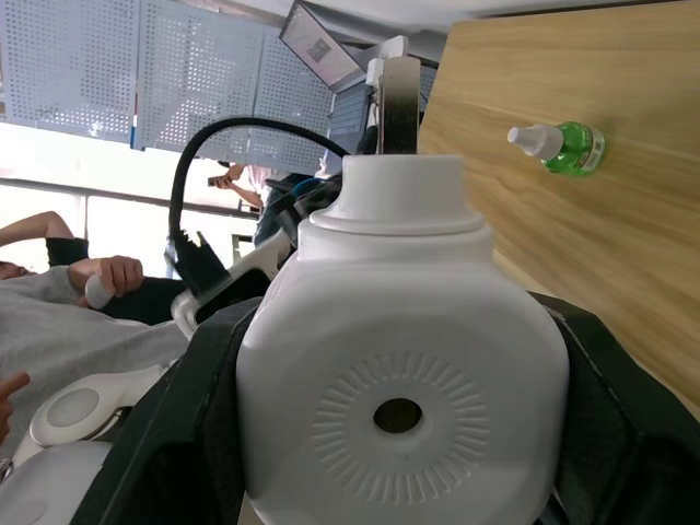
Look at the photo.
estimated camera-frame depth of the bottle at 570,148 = 35 cm.
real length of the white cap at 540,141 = 4 cm.
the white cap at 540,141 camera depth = 35 cm.
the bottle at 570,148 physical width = 4 cm.
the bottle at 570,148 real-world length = 8 cm.
